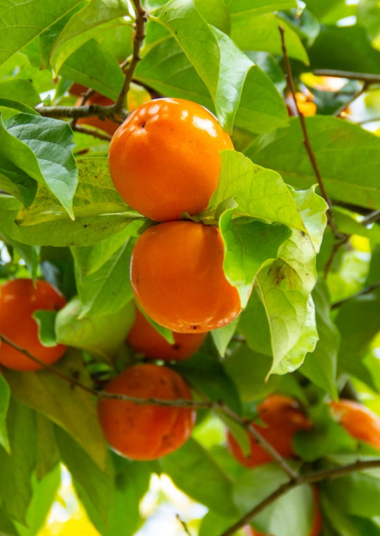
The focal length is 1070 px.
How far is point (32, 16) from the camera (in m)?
0.582
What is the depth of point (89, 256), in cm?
66.3
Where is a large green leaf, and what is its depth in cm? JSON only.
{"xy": [63, 402], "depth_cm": 79.3}
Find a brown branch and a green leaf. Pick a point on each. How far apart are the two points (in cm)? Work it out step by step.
Brown branch: at (307, 142), depth ≈ 69.1 cm
Green leaf: at (192, 87), depth ≈ 70.6 cm
Offset in the image plane ≈ 8.4 cm
Depth offset = 70.6 - 69.1 = 1.5 cm
Total distance = sqrt(offset in the image plane^2 + depth offset^2) = sqrt(8.4^2 + 1.5^2) = 8.5 cm
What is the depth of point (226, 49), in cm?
56.5
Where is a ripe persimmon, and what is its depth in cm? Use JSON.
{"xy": [168, 158], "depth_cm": 55.4}
